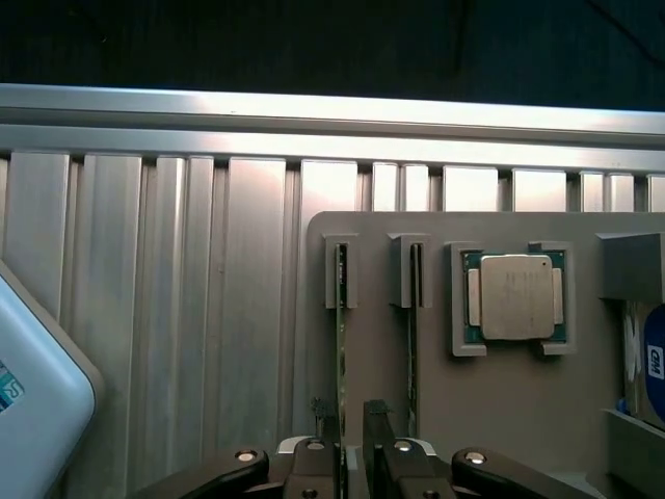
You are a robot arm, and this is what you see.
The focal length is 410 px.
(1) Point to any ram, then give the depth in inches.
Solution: 341,355, 8.0 inches
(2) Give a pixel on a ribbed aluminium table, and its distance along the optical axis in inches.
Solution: 157,313, 8.8 inches
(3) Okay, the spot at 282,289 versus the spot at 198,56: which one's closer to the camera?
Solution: spot at 282,289
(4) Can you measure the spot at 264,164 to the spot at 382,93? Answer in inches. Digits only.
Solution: 37.5
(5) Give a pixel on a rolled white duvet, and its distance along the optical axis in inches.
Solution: not visible
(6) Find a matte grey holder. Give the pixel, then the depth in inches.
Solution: 519,416, 8.5 inches
